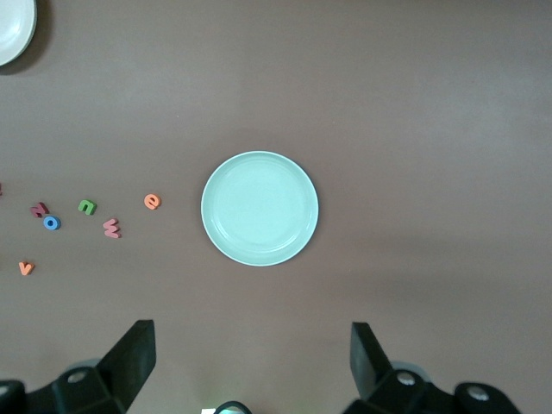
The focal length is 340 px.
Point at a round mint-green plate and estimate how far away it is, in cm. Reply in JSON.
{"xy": [260, 200], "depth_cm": 58.2}
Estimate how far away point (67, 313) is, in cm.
64.3
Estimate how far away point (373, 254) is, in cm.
59.9
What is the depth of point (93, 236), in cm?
61.1
